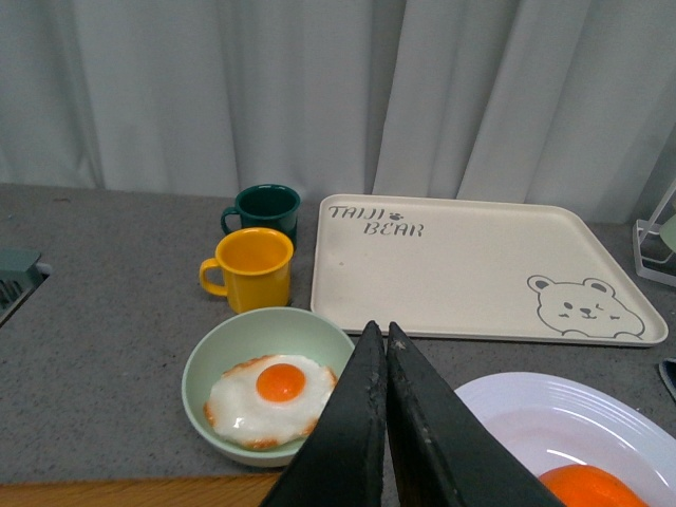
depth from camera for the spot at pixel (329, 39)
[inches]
19.6
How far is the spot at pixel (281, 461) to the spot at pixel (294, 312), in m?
0.129
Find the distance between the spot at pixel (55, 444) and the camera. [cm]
32.0
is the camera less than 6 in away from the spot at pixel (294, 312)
no
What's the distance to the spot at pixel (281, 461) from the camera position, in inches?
10.7
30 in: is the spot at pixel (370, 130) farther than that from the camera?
no
